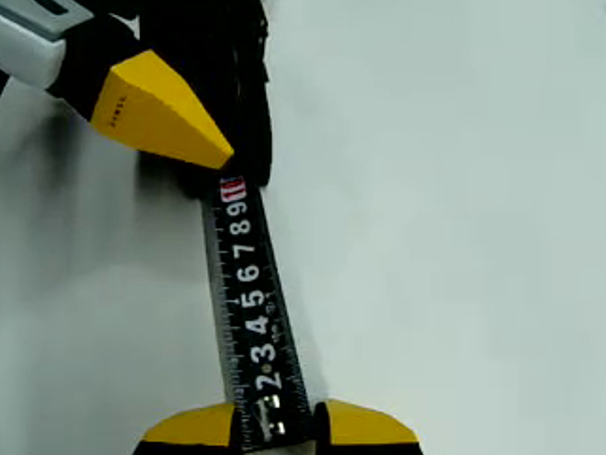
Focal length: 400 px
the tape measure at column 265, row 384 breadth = 2.1 centimetres.
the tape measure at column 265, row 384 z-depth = 10.9 centimetres.
